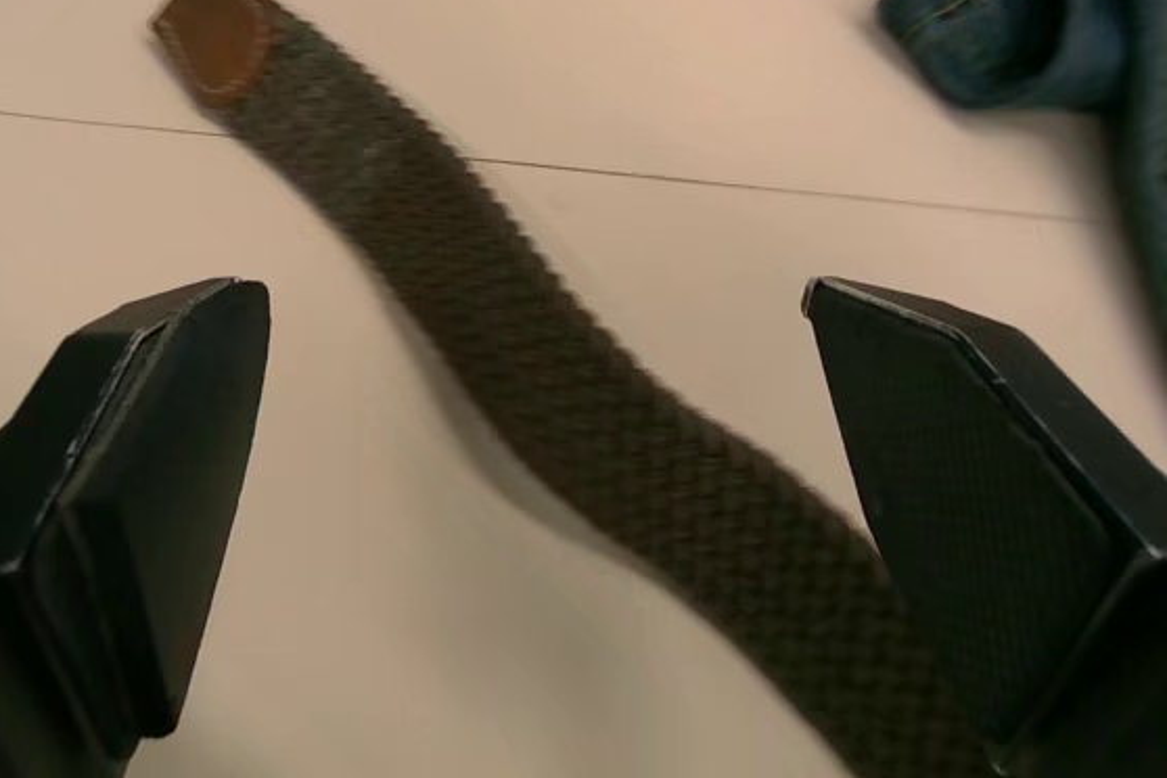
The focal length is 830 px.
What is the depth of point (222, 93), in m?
0.221
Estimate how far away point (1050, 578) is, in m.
0.060
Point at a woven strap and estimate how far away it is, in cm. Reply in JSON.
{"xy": [687, 494], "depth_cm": 15.3}
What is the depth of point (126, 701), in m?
0.065
